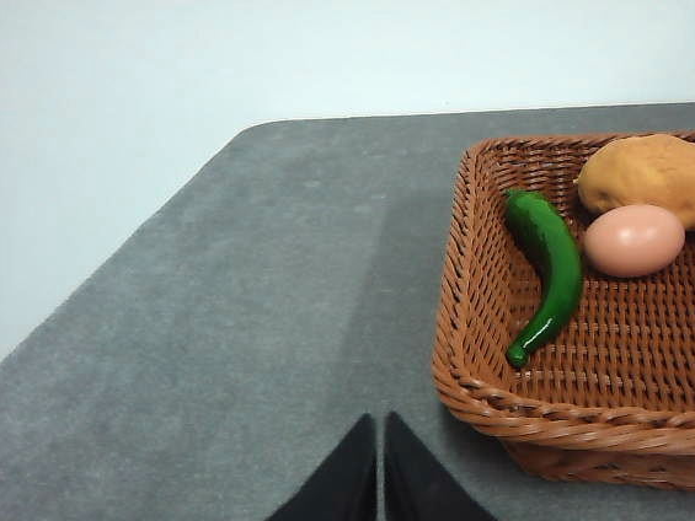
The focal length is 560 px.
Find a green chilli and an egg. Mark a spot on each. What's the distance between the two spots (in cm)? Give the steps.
Green chilli: at (546, 272), depth: about 32.9 cm
Egg: at (632, 240), depth: about 32.6 cm
Difference in the image plane: about 5.2 cm
Depth difference = 32.9 - 32.6 = 0.3 cm
Straight-line distance = sqrt(difference in the image plane^2 + depth difference^2) = sqrt(5.2^2 + 0.3^2) = 5.2 cm
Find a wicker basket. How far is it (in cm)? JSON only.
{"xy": [470, 382], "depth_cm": 21.2}
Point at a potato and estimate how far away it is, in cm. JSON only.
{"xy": [657, 181], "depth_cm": 35.0}
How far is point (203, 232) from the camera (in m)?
0.474
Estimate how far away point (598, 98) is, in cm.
67.8
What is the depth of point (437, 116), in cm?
71.2
